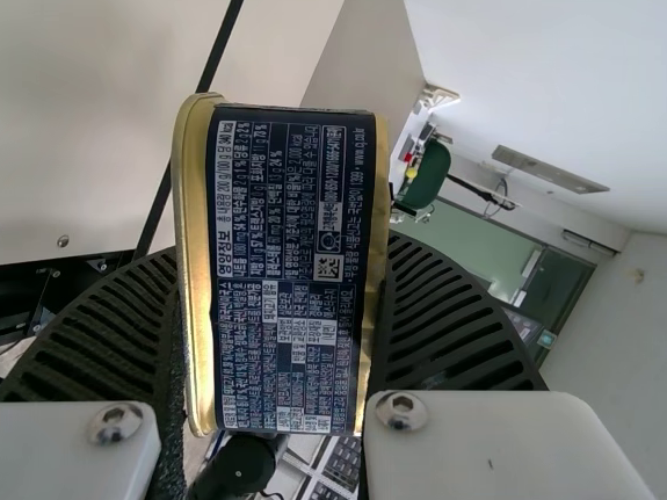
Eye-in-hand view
How far is the green chair near (423, 175) from where the picture was taken (cm)? Just the number.
250.8

The white ceiling near (528, 58) is how far from the green chair near (423, 175) (cm)? Just the number.
137.2

Is it more than 500 cm from the camera to the surface at (650, 220)? (yes/no)
No

What is the depth value of the white ceiling near (528, 58) (cm)? Just the number.
113.8

